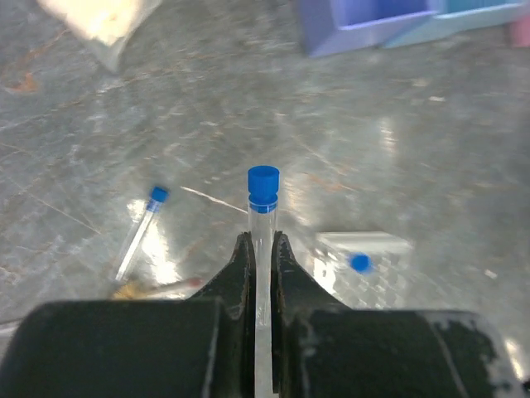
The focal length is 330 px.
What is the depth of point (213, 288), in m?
0.086
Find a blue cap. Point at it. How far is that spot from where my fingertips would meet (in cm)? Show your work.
Where the fingertips would meet: at (266, 241), depth ≈ 14.9 cm
Blue cap: at (263, 177), depth ≈ 12.4 cm
Forward = object depth - fingertip depth = 12.4 - 14.9 = -2.5 cm
Right of the fingertips ≈ -0.1 cm
Down from the fingertips ≈ -2.7 cm
Total distance = √(forward² + right² + down²) = √((-2.5)² + (-0.1)² + (-2.7)²) = 3.7 cm
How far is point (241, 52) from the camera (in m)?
0.267
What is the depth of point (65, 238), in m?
0.252
